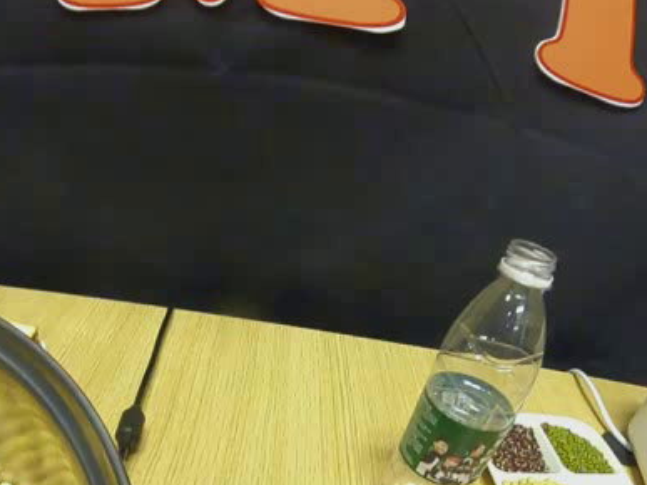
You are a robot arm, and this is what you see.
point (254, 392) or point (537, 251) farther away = Point (254, 392)
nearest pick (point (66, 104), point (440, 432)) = Point (440, 432)
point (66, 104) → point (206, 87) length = 15.3 centimeters
